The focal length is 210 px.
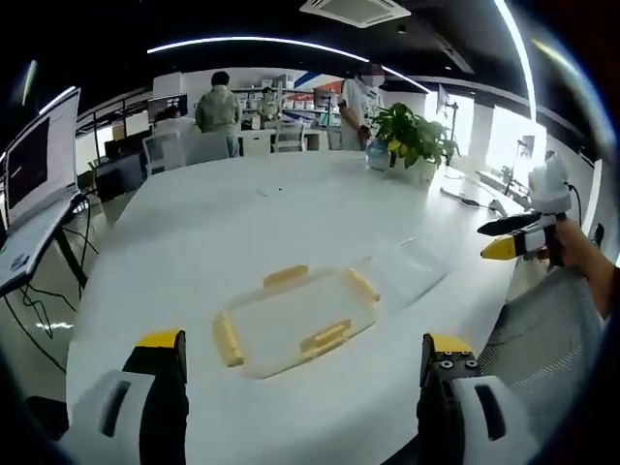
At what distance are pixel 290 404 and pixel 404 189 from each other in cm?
74.2

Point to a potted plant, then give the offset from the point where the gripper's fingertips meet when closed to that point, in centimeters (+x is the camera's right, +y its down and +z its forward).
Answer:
(417, 136), offset (44.8, -46.8, 53.9)

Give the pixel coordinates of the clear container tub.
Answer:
(407, 269)

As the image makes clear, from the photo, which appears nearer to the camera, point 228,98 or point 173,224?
point 173,224

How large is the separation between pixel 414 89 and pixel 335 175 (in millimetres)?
6235

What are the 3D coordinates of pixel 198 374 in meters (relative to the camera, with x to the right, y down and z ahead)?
(-0.112, 0.139, 0.155)

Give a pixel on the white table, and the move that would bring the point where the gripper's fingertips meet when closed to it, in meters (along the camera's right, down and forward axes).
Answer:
(242, 223), offset (-0.132, -0.084, 0.291)

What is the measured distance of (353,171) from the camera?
2.691ft

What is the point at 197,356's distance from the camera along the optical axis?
0.567 ft

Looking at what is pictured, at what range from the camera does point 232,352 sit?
0.186 metres

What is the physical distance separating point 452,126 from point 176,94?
14.314ft

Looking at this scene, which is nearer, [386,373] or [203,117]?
[386,373]

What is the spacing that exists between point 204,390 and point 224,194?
1.691 ft

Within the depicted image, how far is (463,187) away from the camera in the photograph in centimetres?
90.7

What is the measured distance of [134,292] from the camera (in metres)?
0.227

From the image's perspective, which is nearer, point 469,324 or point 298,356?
point 298,356

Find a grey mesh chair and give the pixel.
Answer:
[542, 329]

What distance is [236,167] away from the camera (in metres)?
0.831

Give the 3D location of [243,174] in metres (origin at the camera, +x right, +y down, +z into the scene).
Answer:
(-0.239, -0.245, 0.724)

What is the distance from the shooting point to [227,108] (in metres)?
2.107

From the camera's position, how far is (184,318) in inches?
8.33

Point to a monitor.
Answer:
(39, 155)
